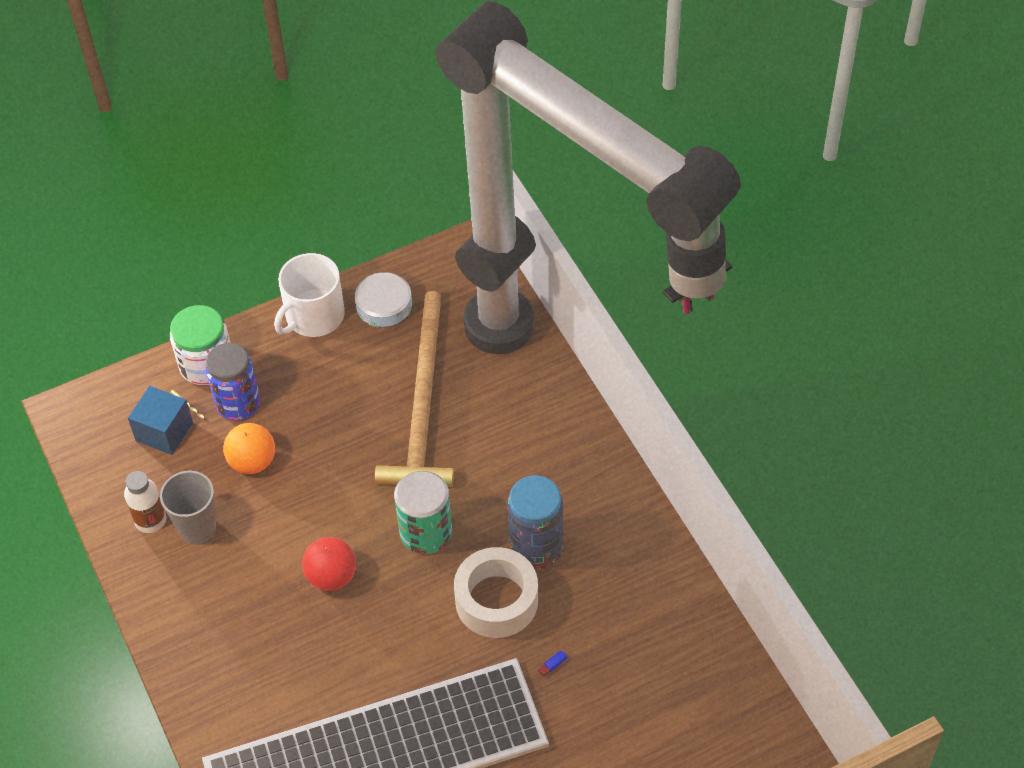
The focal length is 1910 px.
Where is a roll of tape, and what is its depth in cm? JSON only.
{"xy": [488, 568], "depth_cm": 262.0}
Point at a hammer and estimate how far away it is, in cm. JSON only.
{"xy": [420, 402], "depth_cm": 277.7}
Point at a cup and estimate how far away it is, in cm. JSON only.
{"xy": [190, 505], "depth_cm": 268.8}
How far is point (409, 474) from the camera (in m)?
2.61
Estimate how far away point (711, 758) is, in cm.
248.3
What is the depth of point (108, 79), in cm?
409.1
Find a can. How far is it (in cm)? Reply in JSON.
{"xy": [383, 300], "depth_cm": 287.1}
